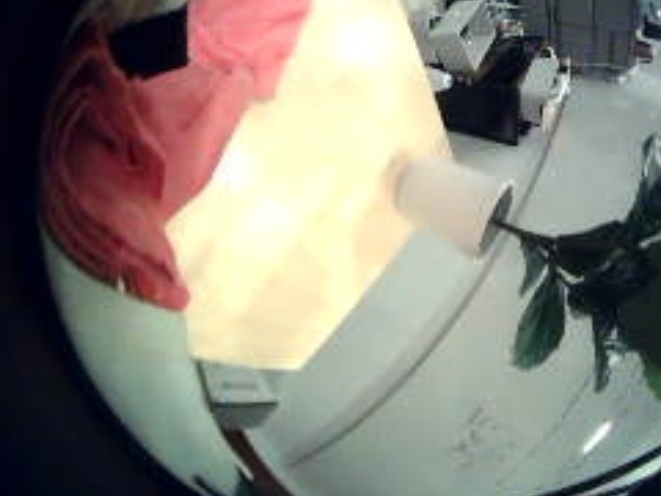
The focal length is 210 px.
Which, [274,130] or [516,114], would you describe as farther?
[516,114]

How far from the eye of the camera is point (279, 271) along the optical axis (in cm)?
40.0

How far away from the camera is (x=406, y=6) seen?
62.0 centimetres

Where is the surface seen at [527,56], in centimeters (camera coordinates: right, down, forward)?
(115.9, -114.9, 48.6)

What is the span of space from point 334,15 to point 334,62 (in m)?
0.07

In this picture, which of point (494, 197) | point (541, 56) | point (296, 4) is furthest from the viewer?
point (541, 56)

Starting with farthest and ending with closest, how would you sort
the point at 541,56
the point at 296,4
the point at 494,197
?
the point at 541,56, the point at 494,197, the point at 296,4

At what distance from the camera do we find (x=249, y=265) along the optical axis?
36.5cm

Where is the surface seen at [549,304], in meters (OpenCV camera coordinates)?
(0.281, 0.110, 0.186)

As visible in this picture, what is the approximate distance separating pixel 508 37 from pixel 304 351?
2077 mm

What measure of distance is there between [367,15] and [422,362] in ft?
3.60

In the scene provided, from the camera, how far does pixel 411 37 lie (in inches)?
8.75

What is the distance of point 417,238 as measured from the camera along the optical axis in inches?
37.58

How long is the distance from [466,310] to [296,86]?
92.3 cm

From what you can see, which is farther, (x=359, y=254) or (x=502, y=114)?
(x=502, y=114)

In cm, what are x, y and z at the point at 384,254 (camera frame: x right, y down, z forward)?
(13.4, 2.1, 53.2)

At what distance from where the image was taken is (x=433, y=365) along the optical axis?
771 mm

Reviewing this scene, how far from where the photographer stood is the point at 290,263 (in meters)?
0.40

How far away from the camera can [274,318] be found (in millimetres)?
461

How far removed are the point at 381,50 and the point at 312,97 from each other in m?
0.15

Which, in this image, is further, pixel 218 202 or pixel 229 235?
pixel 229 235

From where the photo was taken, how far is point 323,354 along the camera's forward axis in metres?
1.10

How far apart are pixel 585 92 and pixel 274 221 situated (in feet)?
6.51
